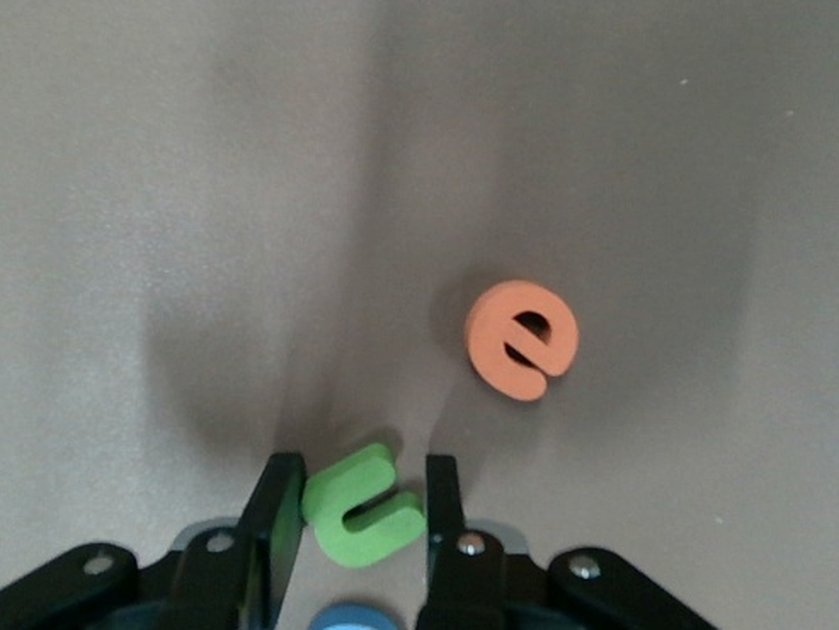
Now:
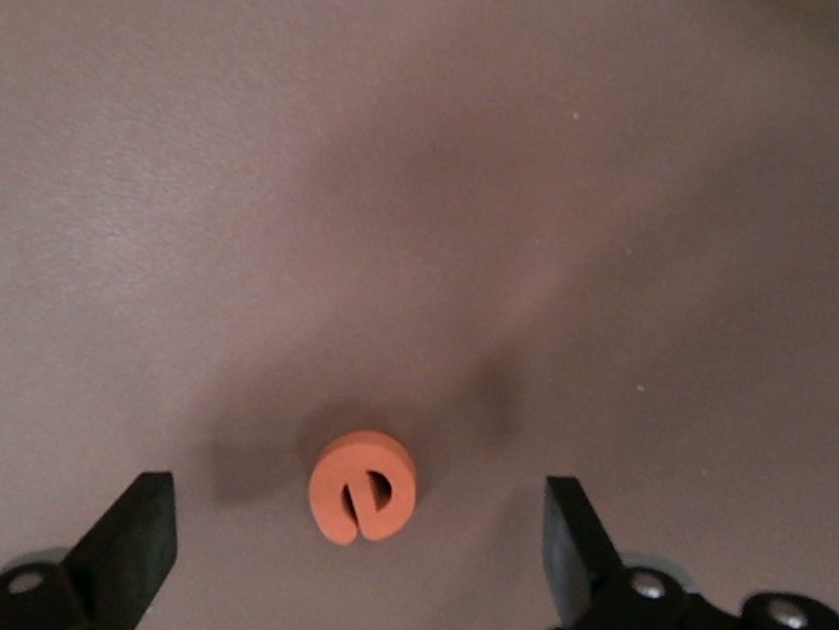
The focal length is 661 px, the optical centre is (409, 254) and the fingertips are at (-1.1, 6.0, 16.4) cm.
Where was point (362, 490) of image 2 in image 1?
[522, 337]
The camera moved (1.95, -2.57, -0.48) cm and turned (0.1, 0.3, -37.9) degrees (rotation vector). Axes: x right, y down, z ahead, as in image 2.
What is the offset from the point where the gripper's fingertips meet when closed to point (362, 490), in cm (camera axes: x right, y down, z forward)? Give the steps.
In image 1: (522, 337)
Lens distortion: small
Corrected for the turn = (522, 337) rotated by (-0.1, -0.3, 37.9) degrees = (444, 389)
Disparity in y = 389 - 490 = -101 px
Pixels from centre = 389 - 254 = 135 px
Depth = (focal length * move down - pixels from centre * move ahead) / disparity = (661 * (-2.57) - 135 * (-0.48)) / (-101) = (-1698.77 - (-64.8)) / (-101) = -1633.97 / (-101) = 16.2 cm
Right of the camera = (x - centre x) * depth / focal length = (362 - 409) * 16.2 / 661 = -1.2 cm
Down from the camera = (y - centre y) * depth / focal length = (490 - 254) * 16.2 / 661 = 5.8 cm
From the fingertips = (right, down, depth) - fingertips = (-1.2, 5.8, 16.2) - (-1.1, 6.0, 16.4) = (-0.1, -0.2, -0.2) cm
Between the fingers? yes
